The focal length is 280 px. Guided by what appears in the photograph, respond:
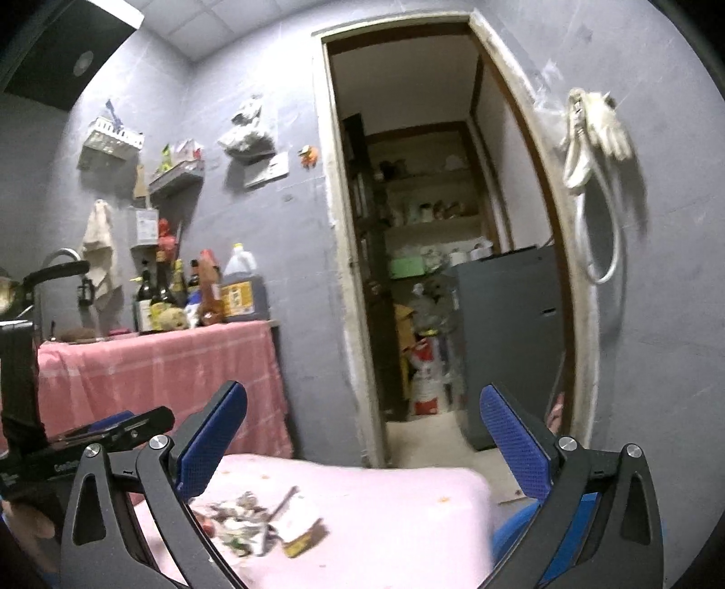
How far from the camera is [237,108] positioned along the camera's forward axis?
873 millimetres

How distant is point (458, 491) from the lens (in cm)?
27.9

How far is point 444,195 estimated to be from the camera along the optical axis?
195.4 cm

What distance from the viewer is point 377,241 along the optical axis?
64.34 inches

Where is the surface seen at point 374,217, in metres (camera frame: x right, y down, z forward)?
(0.088, -0.513, 1.638)

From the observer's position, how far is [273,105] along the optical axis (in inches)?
32.82

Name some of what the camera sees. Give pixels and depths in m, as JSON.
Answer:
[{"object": "small torn cardboard box", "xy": [301, 526], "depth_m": 0.224}]

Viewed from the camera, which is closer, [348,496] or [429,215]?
[348,496]

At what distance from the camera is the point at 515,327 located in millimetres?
1022

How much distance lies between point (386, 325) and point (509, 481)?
108.1 centimetres

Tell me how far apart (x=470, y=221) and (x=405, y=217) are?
0.50 metres

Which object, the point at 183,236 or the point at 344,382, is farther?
the point at 183,236

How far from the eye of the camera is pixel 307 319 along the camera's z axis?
81.8 cm

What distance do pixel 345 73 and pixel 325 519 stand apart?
1.95m

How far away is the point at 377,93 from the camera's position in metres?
1.50

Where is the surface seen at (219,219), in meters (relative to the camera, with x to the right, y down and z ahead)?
(-0.509, -0.298, 0.886)

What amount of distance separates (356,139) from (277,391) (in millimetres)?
1636

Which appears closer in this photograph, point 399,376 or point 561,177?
point 561,177
